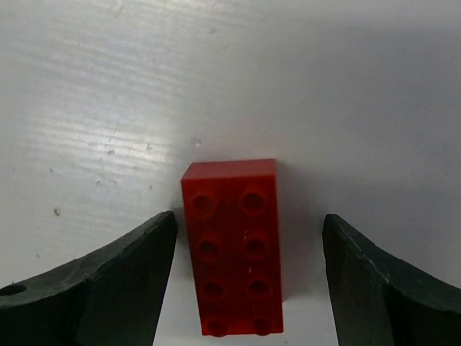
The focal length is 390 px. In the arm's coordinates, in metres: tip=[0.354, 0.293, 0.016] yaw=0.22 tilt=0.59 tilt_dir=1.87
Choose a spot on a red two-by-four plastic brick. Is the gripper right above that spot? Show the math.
Red two-by-four plastic brick: pixel (230, 197)
Spot straight below the gripper: (247, 223)
Offset right in the picture ≈ -0.003 m
Offset up in the picture ≈ 0.017 m
Picture right, in the arm's axes = (cos(yaw), sin(yaw)) = (cos(0.22), sin(0.22)) = (0.976, 0.218)
Picture up, in the arm's axes = (-sin(yaw), cos(yaw)) = (-0.218, 0.976)
Move = offset right × picture right + offset up × picture up = -0.003 × (0.976, 0.218) + 0.017 × (-0.218, 0.976) = (-0.007, 0.016) m
Target = tip + move = (0.354, 0.293) + (-0.007, 0.016) = (0.347, 0.309) m
Length of the move = √((-0.007)² + 0.016²) = 0.017 m
Lined up (within 0.02 m)? 0.017 < 0.02, so yes
